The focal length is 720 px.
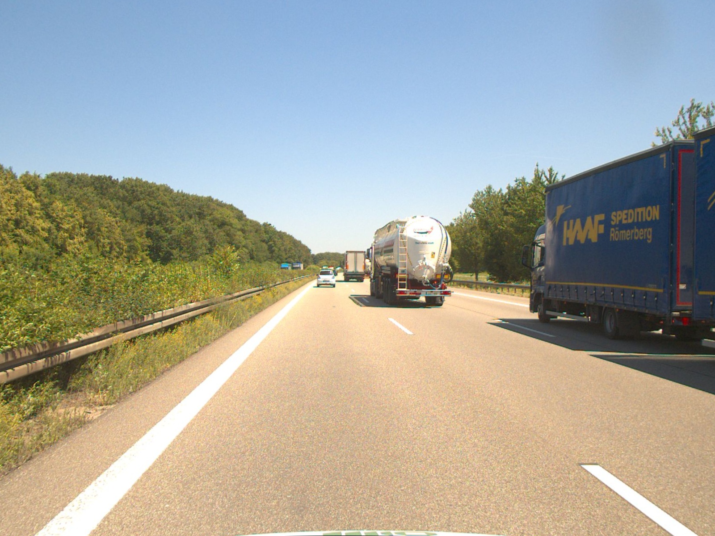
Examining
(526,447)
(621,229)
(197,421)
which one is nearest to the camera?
(526,447)

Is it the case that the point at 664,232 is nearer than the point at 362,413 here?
No

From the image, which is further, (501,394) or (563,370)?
(563,370)

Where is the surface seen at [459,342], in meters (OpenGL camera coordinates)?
(2.17, -1.53, -15.52)

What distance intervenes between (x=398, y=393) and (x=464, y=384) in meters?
1.15

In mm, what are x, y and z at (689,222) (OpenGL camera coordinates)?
(6117, 807, -13410)

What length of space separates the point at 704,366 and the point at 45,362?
10.1 m

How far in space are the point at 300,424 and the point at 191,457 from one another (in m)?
1.55

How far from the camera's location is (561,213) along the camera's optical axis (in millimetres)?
20361

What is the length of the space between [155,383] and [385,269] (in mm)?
27148

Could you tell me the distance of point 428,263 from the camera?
96.8 feet

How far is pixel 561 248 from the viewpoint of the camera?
2040 centimetres

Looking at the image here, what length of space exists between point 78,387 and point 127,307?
7.94 ft

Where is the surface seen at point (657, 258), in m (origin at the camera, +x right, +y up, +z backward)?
(6.07, 0.17, -14.76)

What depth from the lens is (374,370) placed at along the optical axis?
11.1 meters

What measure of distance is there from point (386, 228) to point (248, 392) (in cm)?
2848

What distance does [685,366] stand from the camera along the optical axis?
39.8 ft

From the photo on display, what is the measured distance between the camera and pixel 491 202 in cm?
7885

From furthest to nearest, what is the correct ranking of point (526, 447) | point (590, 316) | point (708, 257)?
point (590, 316) > point (708, 257) > point (526, 447)

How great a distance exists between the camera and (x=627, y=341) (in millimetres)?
16456

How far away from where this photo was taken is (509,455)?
6032mm

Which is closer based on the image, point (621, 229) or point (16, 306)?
point (16, 306)

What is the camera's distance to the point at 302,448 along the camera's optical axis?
619 centimetres
